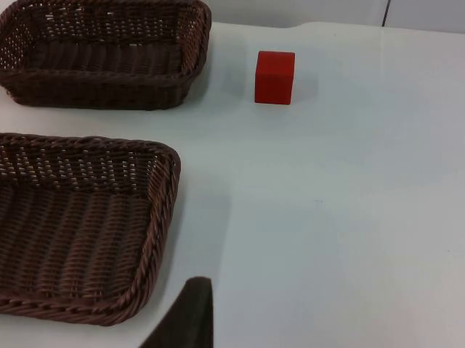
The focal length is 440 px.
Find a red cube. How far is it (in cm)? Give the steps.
Pixel: (275, 76)
Opposite edges: (273, 104), (276, 52)
Size in the image = √((276 − 273)² + (104 − 52)²) = 52 px
Real size ≈ 6.8 cm
Distance = focal length × real size / size in the image = 440 × 6.8 / 52 = 57.5 cm
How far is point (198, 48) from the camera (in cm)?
57.3
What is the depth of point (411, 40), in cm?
68.8
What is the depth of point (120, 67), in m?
0.633
